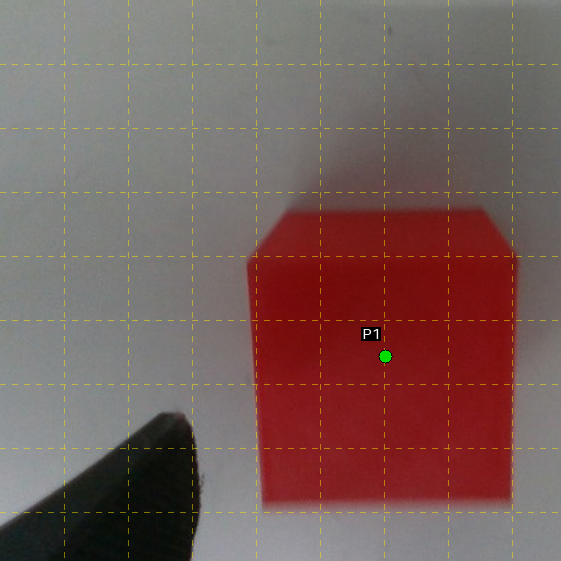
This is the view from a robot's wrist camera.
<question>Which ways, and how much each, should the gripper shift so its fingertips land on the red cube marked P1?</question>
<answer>left by 0.2 inches / up by 0.3 inches / forward by 1.0 inches</answer>
